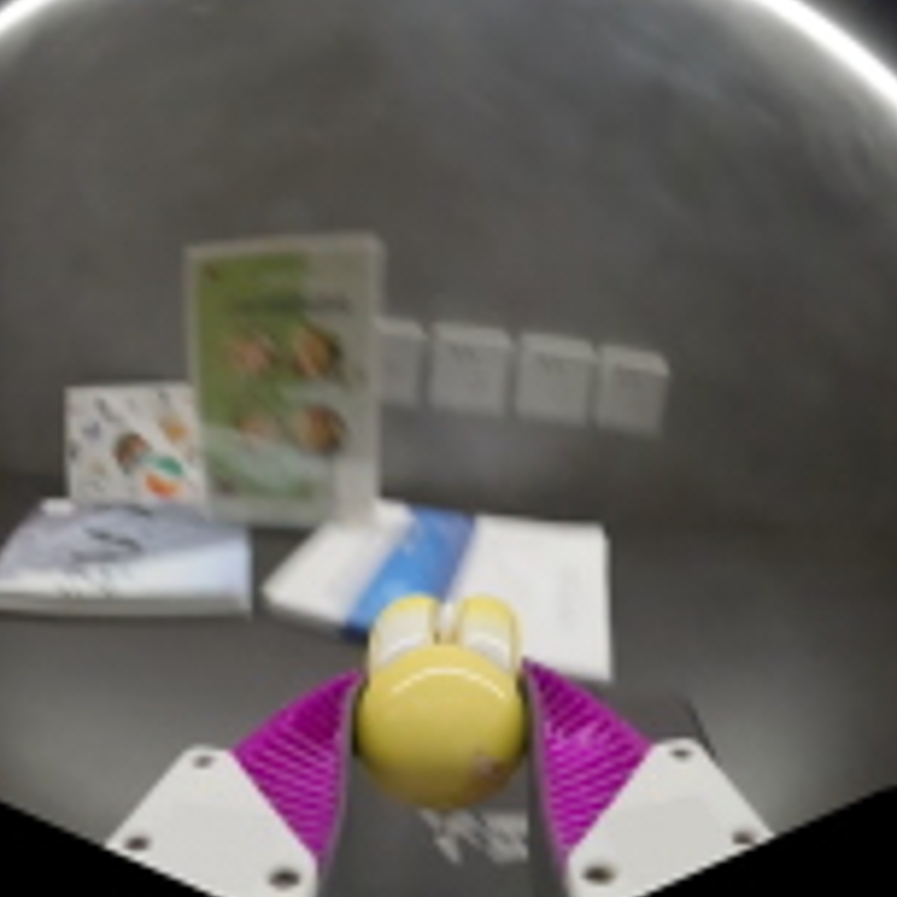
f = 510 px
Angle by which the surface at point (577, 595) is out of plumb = 86°
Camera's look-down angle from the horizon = 18°
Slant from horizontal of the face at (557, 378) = 89°
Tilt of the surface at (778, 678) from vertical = 90°
